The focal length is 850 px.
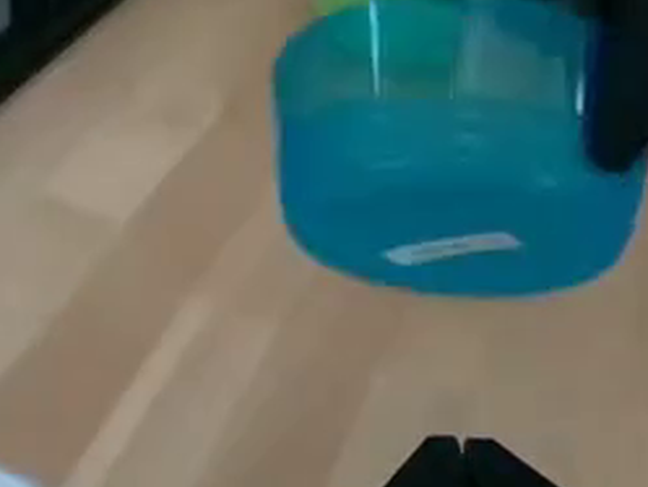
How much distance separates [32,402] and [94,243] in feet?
0.31

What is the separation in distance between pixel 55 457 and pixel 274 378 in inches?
3.93

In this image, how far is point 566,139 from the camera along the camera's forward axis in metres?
0.21

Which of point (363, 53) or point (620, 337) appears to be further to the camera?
point (620, 337)

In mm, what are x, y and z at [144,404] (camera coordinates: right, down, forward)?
(-76, 69, 359)

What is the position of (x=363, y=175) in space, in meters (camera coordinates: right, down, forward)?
(0.010, -0.016, 0.211)

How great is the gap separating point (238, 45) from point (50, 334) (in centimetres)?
26.5

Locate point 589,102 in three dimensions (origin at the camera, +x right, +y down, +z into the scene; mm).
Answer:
(68, -36, 216)

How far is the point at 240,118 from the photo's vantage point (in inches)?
20.20

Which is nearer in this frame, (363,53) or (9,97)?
(363,53)

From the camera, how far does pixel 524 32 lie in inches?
8.42

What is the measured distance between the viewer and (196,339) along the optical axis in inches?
15.31

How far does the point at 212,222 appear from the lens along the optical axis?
446mm

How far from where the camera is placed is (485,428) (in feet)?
1.27

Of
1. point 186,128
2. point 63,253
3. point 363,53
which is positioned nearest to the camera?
point 363,53

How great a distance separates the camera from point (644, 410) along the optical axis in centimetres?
41.6

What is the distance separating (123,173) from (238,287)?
0.10 metres

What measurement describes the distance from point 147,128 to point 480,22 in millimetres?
307

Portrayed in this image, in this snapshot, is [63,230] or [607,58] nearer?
[607,58]

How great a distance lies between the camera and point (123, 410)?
0.35 m

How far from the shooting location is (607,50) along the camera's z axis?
0.723 ft

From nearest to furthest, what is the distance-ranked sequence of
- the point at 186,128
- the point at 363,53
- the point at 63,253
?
the point at 363,53
the point at 63,253
the point at 186,128

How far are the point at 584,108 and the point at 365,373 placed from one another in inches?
8.27
